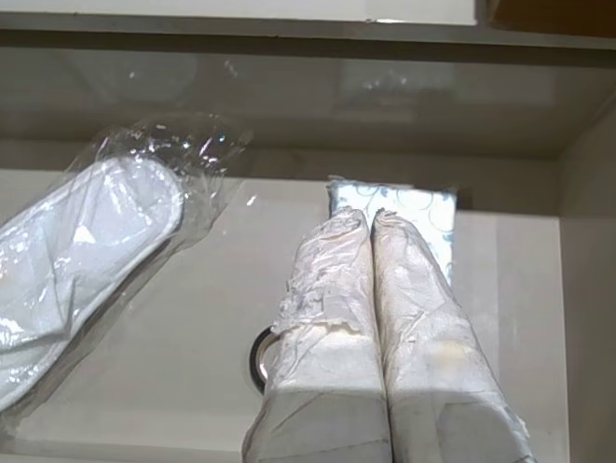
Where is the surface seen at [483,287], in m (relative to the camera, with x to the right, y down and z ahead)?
(0.155, 0.050, 0.525)

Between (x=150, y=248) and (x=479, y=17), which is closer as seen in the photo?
(x=479, y=17)

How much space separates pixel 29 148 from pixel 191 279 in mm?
198

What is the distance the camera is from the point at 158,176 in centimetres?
53.5

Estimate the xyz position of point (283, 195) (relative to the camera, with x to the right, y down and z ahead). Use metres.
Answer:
(-0.021, -0.032, 0.559)

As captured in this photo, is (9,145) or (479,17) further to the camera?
(9,145)

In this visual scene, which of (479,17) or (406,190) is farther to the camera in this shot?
(406,190)

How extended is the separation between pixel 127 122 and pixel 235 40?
0.543 ft

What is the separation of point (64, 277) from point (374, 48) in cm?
29.5

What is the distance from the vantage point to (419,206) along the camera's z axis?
51.2cm

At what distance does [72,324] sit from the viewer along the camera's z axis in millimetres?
491

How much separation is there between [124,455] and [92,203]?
211 mm

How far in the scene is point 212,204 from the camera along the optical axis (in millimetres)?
559

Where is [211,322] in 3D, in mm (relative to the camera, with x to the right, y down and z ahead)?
(-84, 80, 526)

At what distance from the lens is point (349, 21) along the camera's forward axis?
1.205ft

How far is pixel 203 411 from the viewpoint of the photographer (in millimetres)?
504

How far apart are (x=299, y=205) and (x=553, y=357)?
0.258 meters

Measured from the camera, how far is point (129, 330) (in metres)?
0.525

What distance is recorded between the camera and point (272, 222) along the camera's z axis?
0.552 m

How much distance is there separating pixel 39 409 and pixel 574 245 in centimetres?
47.0

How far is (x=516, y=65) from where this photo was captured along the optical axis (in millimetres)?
400
